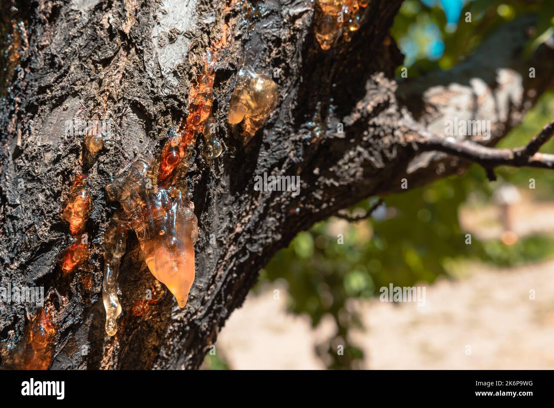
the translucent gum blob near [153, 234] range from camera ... 29.5 centimetres
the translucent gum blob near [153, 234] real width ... 3.4 centimetres
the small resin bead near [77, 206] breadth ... 0.9 centimetres
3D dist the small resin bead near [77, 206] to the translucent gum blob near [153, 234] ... 3.1 centimetres
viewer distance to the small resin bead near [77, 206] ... 28.0 centimetres
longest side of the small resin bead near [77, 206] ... 2.2 centimetres
